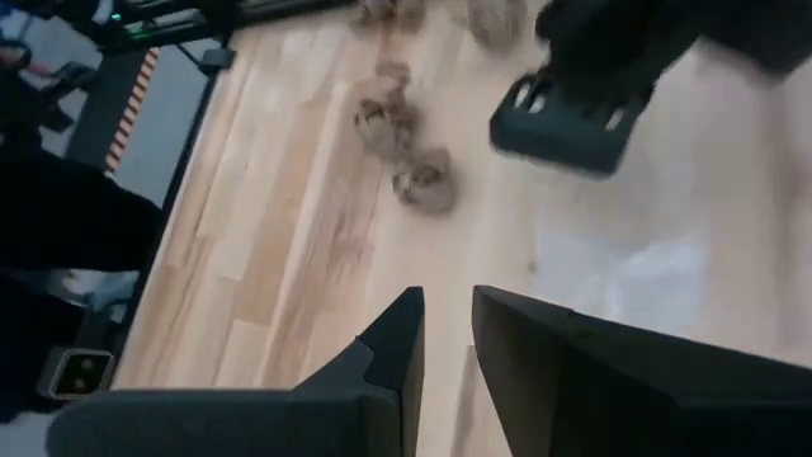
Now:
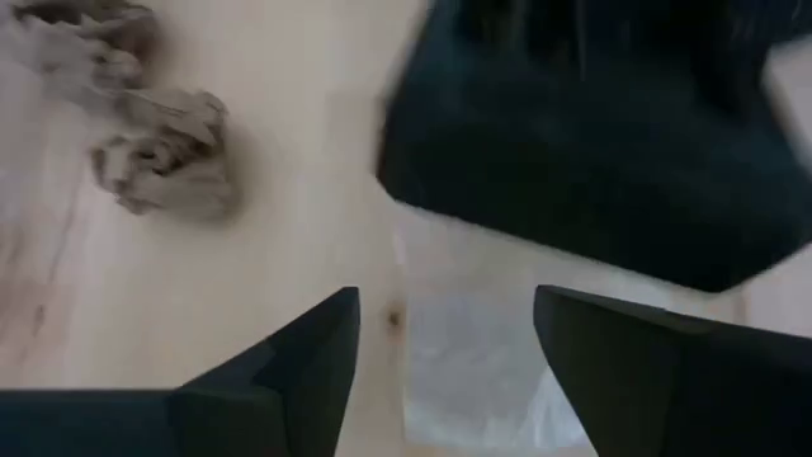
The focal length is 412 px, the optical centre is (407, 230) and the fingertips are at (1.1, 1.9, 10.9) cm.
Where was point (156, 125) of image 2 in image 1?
[419, 164]
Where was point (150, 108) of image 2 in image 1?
[417, 156]
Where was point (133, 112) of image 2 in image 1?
[410, 158]
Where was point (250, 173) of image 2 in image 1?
[460, 188]
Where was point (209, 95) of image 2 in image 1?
[444, 147]
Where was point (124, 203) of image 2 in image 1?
[403, 201]
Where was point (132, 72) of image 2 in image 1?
[407, 139]
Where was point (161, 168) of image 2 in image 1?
[421, 184]
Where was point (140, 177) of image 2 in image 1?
[412, 188]
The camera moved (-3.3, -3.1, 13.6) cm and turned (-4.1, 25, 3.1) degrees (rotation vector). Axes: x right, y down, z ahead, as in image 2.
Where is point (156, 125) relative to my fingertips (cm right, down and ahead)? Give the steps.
Match in image 1: (419, 164)
Lens distortion: small
With the camera's turn undone = (419, 164) rotated by (4.1, -25, -3.1) degrees = (223, 130)
Parallax in x = 223 − 156 = 67 px
Pixels from centre = 223 − 407 = -184 px
Depth = (focal length × move right − pixels from centre × move ahead) / parallax = (412 × (-3.3) − (-184) × 13.6) / 67 = (-1359.6 − (-2502.4)) / 67 = 1142.8 / 67 = 17.1 cm
Right of the camera = (x − centre x) × depth / focal length = (156 − 407) × 17.1 / 412 = -10.4 cm
Down from the camera = (y − centre y) × depth / focal length = (125 − 230) × 17.1 / 412 = -4.4 cm
Offset = (right, down, depth) − fingertips = (-10.4, -4.4, 17.1) − (1.1, 1.9, 10.9) = (-11.5, -6.3, 6.2) cm
Is that point where the fingertips would close? no
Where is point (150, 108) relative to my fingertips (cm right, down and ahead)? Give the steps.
Match in image 1: (417, 156)
Lens distortion: small
With the camera's turn undone = (417, 156) rotated by (4.1, -25, -3.1) degrees = (220, 121)
Parallax in x = 220 − 150 = 70 px
Pixels from centre = 220 − 407 = -187 px
Depth = (focal length × move right − pixels from centre × move ahead) / parallax = (412 × (-3.3) − (-187) × 13.6) / 70 = (-1359.6 − (-2543.2)) / 70 = 1183.6 / 70 = 16.9 cm
Right of the camera ≈ -10.7 cm
Down from the camera ≈ -5.1 cm
Offset = (right, down, depth) − fingertips = (-10.7, -5.1, 16.9) − (1.1, 1.9, 10.9) = (-11.8, -7.0, 6.0) cm
Is that point where the fingertips would close? no
